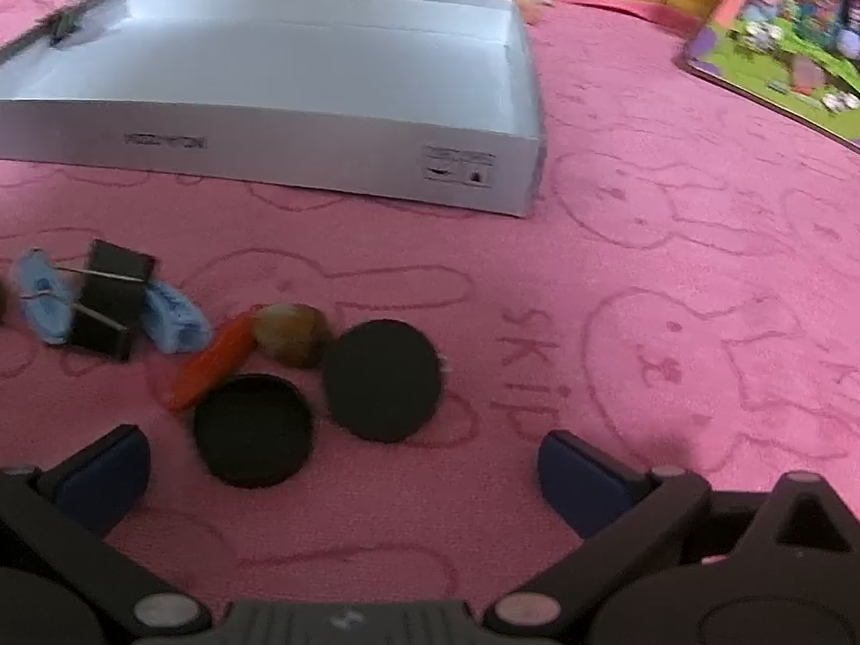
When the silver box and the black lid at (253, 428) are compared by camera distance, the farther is the silver box.
